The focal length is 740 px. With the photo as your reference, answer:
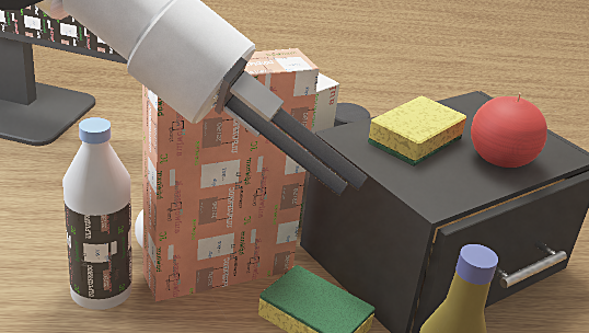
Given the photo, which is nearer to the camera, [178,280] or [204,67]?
[204,67]

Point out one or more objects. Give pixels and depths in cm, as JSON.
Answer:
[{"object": "bottle", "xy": [97, 220], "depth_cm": 75.9}, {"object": "sponge", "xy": [316, 312], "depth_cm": 80.6}, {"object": "box", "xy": [222, 187], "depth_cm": 79.5}]

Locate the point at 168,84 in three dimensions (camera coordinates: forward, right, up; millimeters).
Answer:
(521, -88, 57)

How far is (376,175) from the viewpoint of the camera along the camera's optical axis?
0.80m

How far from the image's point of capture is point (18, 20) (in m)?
1.08

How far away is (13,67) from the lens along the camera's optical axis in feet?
3.74

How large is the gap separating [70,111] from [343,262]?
0.54m

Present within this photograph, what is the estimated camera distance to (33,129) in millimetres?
1109

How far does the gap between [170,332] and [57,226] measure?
23.5 centimetres

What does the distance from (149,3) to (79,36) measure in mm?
596

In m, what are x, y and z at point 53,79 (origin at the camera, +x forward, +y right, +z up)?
(1.275, -0.410, 0.148)

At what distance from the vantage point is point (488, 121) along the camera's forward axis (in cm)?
81.3

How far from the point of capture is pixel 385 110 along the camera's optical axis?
130.9cm

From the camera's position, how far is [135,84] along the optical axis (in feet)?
4.23

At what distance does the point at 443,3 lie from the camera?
1.84m

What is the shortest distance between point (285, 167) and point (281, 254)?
125mm
